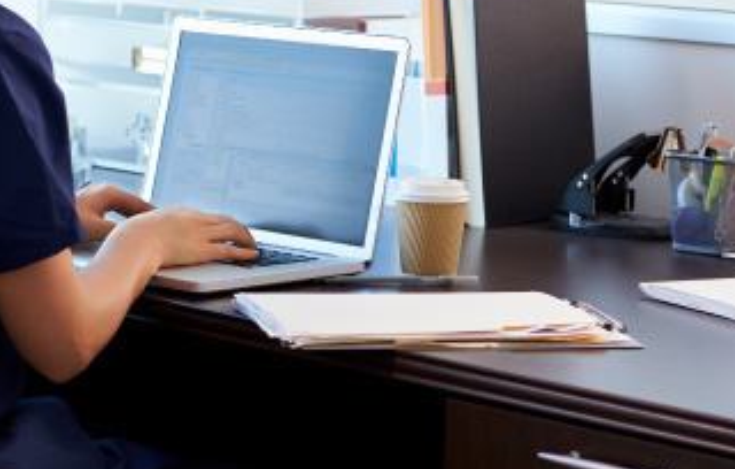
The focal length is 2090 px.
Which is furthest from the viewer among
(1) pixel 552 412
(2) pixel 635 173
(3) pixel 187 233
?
(2) pixel 635 173

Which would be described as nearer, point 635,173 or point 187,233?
point 187,233

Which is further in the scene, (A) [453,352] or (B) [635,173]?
(B) [635,173]

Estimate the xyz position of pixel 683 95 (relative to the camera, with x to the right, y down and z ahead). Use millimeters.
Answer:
(358, -158, 2388)

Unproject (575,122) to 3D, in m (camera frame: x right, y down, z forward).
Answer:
(0.24, -0.13, 2.39)

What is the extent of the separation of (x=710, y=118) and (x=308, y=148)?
53 centimetres

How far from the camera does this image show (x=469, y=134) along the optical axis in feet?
7.50

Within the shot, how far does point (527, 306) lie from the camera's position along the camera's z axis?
1.79m

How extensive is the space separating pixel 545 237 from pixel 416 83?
316mm

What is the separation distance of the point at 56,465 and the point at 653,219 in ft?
2.91

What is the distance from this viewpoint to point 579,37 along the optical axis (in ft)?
7.82

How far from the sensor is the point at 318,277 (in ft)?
6.42

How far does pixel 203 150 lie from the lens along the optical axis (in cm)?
216

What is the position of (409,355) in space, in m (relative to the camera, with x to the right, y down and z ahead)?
(0.03, 0.09, 1.65)

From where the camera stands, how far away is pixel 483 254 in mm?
2139

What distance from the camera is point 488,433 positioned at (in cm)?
160

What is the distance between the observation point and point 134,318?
185 cm

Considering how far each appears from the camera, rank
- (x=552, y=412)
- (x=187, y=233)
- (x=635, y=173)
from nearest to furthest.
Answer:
(x=552, y=412), (x=187, y=233), (x=635, y=173)

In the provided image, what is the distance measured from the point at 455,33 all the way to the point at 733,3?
33cm

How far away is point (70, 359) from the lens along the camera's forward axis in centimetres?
167

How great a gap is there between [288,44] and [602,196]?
0.44 meters

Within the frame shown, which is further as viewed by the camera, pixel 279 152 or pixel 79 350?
pixel 279 152

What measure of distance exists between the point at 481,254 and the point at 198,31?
37 centimetres
